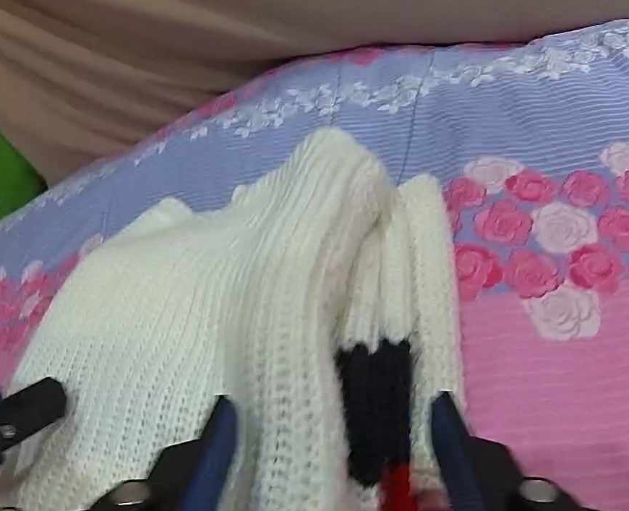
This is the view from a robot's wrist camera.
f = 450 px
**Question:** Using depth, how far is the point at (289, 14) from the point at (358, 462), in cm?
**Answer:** 44.6

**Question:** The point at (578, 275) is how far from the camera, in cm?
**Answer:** 19.2

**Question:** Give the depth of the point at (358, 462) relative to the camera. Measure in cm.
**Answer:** 12.7

